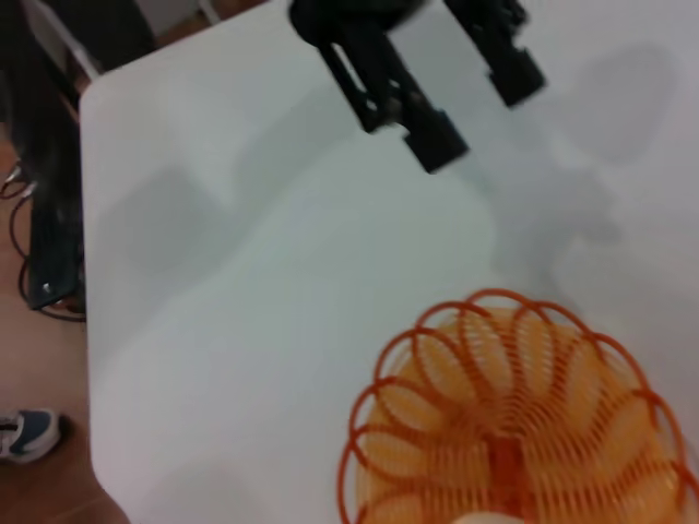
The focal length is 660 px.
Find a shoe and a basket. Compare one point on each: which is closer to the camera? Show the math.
Shoe: pixel (27, 431), depth ≈ 123.8 cm
Basket: pixel (513, 426), depth ≈ 30.7 cm
Depths: 30.7 < 123.8
Answer: basket
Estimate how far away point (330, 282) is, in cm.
41.7
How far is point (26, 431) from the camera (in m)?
1.237
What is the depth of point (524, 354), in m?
0.317
